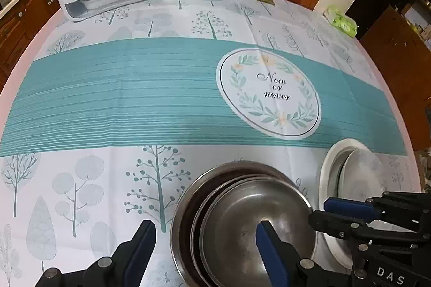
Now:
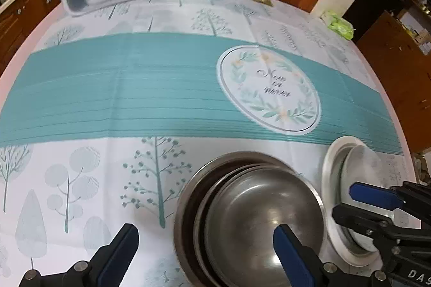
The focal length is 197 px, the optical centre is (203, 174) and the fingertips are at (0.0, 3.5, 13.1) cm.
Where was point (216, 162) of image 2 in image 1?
[214, 171]
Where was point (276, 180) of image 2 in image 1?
[269, 190]
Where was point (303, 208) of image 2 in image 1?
[295, 215]
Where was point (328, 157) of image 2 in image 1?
[327, 161]
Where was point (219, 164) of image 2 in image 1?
[216, 173]
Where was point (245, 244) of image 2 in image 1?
[238, 249]
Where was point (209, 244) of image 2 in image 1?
[203, 249]
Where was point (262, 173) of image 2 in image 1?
[256, 184]
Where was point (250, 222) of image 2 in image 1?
[243, 229]
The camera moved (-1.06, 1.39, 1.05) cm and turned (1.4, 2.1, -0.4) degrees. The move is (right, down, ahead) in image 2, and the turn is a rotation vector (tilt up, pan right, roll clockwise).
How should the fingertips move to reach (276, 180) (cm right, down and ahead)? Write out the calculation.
Same point in image 1: (269, 190)
Lens distortion: too large to triangulate
Estimated depth ≈ 15.9 cm
Right of the camera ≈ 6.2 cm
Down from the camera ≈ 0.5 cm
From the fingertips = (right, down, depth) - fingertips = (6.2, 0.5, 15.9) - (0.0, 3.5, 13.1) = (6.2, -3.0, 2.8) cm
Between the fingers? no
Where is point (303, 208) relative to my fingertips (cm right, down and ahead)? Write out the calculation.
Same point in image 1: (295, 215)
Lens distortion: too large to triangulate
Estimated depth ≈ 15.9 cm
Right of the camera ≈ 9.0 cm
Down from the camera ≈ 3.0 cm
From the fingertips = (right, down, depth) - fingertips = (9.0, 3.0, 15.9) - (0.0, 3.5, 13.1) = (9.0, -0.5, 2.8) cm
Between the fingers? no
